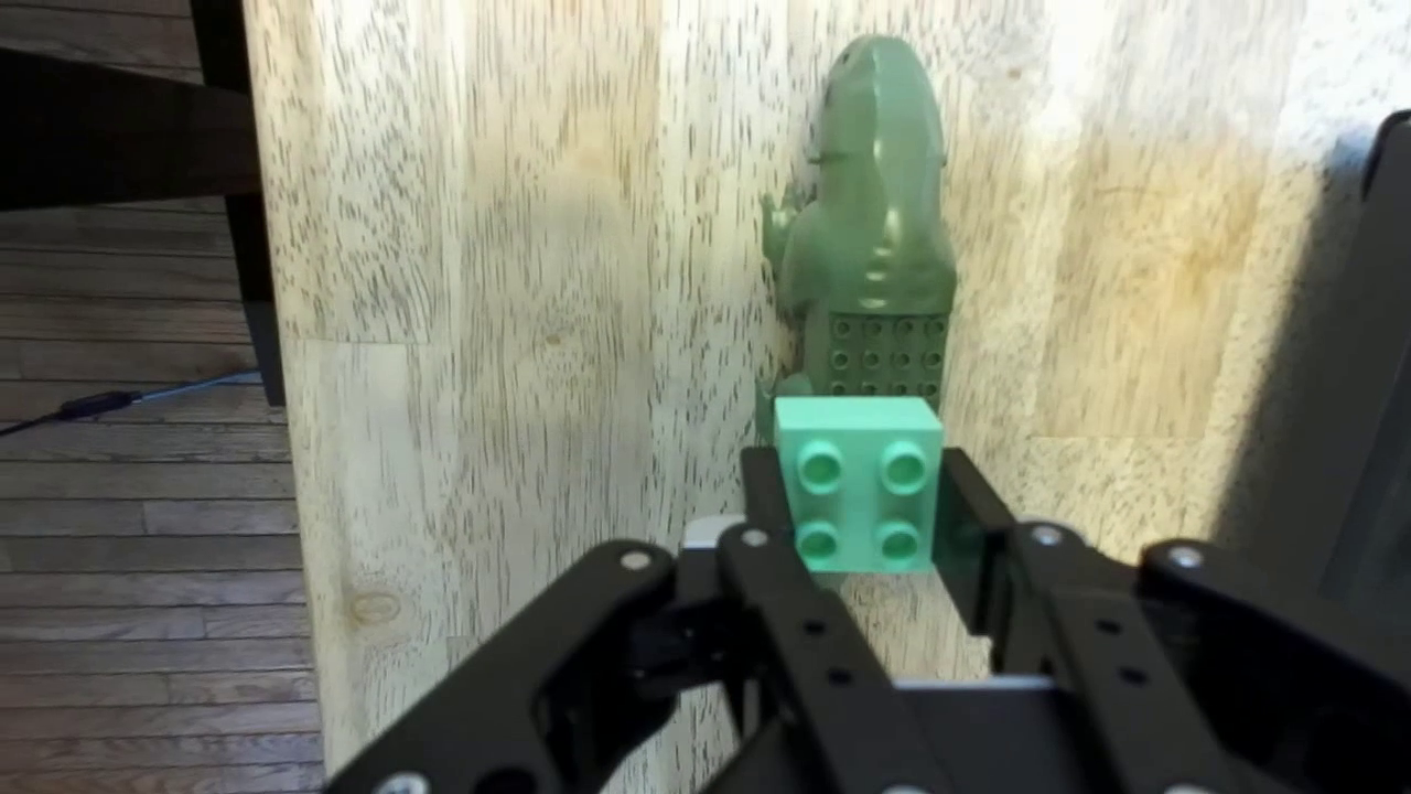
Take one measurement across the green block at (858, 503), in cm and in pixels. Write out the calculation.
True span ~ 3.6 cm
Opposite edges: (858, 397), (858, 571)
Span in the image = 571 - 397 = 174 px
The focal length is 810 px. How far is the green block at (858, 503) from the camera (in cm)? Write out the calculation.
Distance from the camera = focal length * true span / span in the image = 810 * 3.6 / 174 = 16.8 cm
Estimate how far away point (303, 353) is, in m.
0.24
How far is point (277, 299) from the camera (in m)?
0.24
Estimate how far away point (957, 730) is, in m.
0.09
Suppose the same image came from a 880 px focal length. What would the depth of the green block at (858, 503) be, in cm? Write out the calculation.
Distance from the camera = focal length * true span / span in the image = 880 * 3.6 / 174 = 18.2 cm
